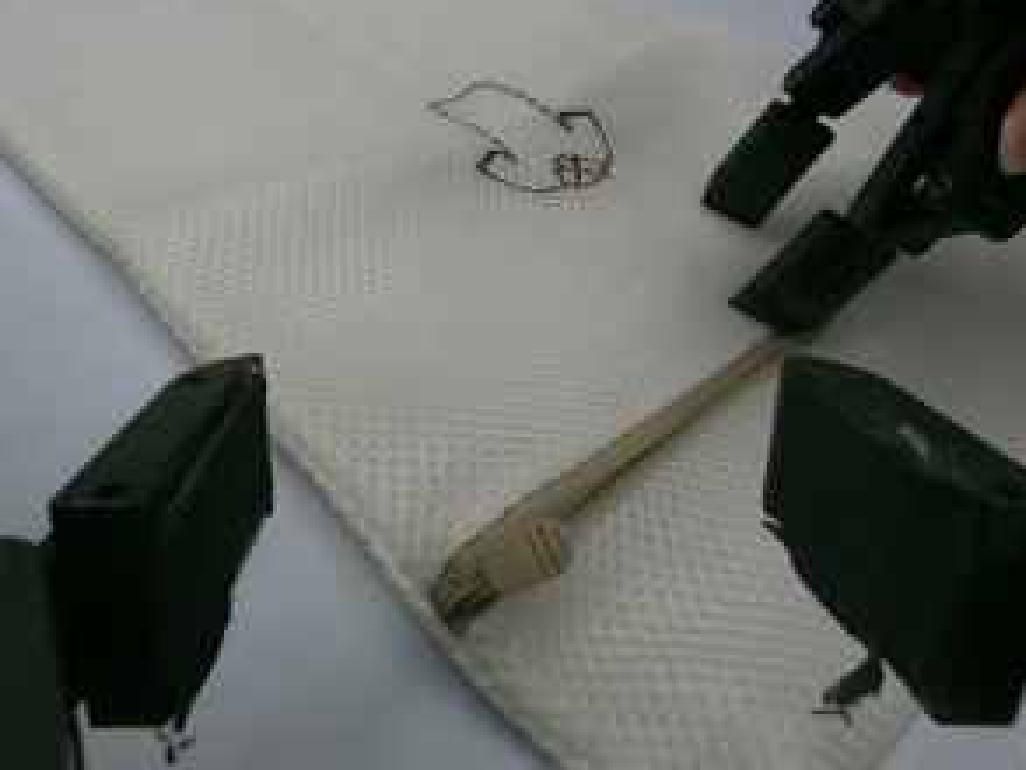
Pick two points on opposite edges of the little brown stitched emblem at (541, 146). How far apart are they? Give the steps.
Real size ≈ 6.5 cm
Opposite edges: (444, 117), (611, 168)
Size in pixels = √((611 - 444)² + (168 - 117)²) = 175 px
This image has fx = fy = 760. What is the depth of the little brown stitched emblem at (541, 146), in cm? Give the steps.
Depth = focal length · real size / size in pixels = 760 · 6.5 / 175 = 28.2 cm
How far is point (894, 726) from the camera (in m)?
0.149
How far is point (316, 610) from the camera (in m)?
0.150
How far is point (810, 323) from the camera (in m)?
0.221
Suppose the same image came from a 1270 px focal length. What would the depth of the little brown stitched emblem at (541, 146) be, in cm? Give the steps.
Depth = focal length · real size / size in pixels = 1270 · 6.5 / 175 = 47.2 cm
